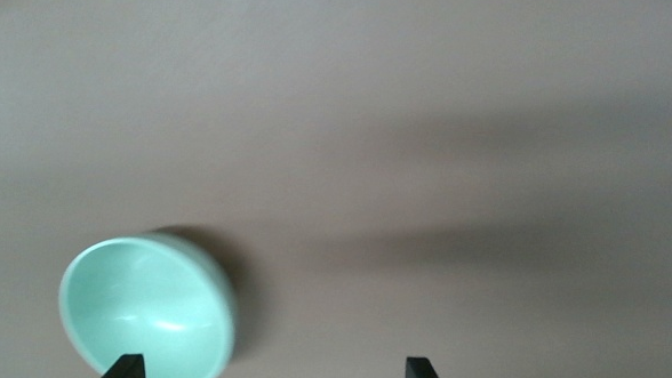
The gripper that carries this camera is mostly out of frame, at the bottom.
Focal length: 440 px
The lateral shift required before the jaws line up with the bowl at pixel (148, 314) is 12 centimetres left.
The along-axis distance from the fingertips to the bowl at pixel (148, 314) works out to 20 centimetres.
